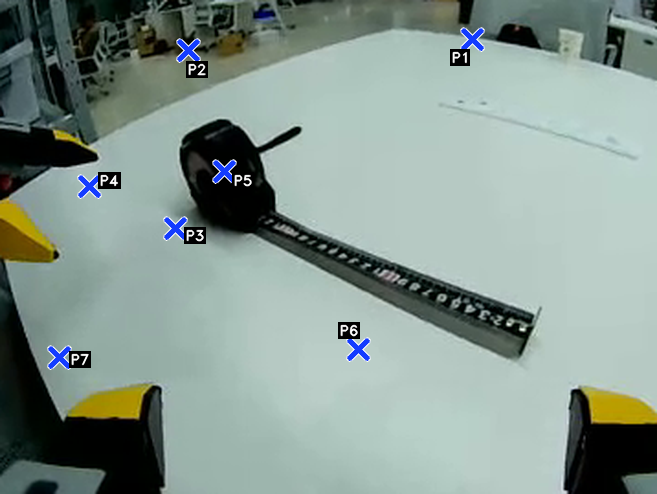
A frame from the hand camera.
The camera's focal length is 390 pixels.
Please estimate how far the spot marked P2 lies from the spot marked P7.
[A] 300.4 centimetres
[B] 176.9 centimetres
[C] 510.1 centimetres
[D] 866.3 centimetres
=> [C] 510.1 centimetres
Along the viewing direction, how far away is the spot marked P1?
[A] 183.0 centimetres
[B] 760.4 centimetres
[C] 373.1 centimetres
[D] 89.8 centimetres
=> [D] 89.8 centimetres
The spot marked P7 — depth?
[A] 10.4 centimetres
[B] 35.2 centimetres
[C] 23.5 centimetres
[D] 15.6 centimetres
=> [C] 23.5 centimetres
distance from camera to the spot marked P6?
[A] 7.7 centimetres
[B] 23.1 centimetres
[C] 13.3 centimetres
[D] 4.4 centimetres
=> [B] 23.1 centimetres
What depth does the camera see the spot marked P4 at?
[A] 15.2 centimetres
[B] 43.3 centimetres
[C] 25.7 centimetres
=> [B] 43.3 centimetres
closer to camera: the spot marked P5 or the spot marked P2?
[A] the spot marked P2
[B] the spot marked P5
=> [B] the spot marked P5
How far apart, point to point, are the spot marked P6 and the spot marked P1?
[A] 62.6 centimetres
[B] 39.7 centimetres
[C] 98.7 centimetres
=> [C] 98.7 centimetres
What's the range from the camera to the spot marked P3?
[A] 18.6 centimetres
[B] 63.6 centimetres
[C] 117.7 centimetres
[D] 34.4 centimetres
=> [D] 34.4 centimetres
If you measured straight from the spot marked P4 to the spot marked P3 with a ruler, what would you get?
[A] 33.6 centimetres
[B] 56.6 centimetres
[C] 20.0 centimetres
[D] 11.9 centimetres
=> [C] 20.0 centimetres
